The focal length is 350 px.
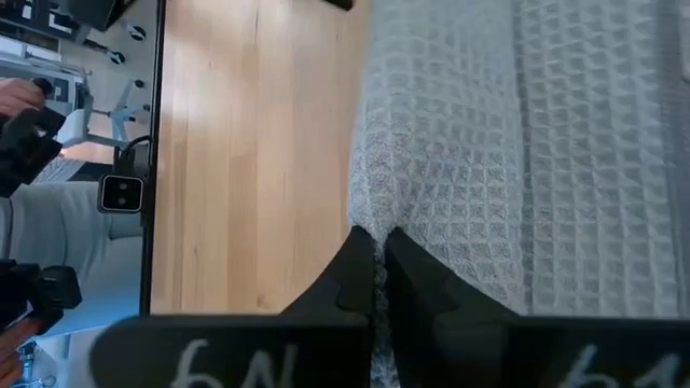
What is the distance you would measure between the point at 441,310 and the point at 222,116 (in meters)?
0.345

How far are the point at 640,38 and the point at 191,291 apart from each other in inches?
15.82

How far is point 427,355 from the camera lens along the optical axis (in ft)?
0.217

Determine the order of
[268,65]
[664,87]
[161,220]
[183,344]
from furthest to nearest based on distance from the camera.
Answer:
1. [161,220]
2. [268,65]
3. [664,87]
4. [183,344]

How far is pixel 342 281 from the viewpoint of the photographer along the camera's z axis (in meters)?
0.072

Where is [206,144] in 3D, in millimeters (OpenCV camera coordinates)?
(-151, -54, 377)

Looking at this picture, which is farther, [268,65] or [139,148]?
[139,148]

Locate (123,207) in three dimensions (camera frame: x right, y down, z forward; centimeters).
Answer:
(-28.6, 1.6, 44.6)

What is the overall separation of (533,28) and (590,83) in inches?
1.38

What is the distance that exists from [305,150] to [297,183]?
0.087 ft

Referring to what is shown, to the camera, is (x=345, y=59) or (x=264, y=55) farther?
(x=264, y=55)

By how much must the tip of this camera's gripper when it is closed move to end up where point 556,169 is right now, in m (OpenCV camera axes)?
(0.075, -0.029, 0.032)

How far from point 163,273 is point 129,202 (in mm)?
106

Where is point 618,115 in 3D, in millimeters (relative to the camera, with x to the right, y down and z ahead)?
(104, -30, 132)

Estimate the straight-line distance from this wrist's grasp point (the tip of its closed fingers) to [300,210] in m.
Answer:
0.161

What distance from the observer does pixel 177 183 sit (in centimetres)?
42.2

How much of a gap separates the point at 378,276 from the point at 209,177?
313mm

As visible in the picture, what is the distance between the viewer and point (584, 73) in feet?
0.461

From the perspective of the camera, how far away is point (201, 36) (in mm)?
411

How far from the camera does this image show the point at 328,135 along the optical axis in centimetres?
25.1

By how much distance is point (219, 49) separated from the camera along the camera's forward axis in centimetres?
37.6

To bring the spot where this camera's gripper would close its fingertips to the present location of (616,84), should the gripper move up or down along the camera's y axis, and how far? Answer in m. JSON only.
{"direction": "up", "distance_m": 0.061}

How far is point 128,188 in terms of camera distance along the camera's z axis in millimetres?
455

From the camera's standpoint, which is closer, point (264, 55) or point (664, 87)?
point (664, 87)

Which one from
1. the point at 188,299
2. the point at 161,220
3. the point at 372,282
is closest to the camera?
the point at 372,282

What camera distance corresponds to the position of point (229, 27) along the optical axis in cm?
36.5

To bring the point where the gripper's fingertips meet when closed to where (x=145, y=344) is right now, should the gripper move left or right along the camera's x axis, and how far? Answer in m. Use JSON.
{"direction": "left", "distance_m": 0.031}
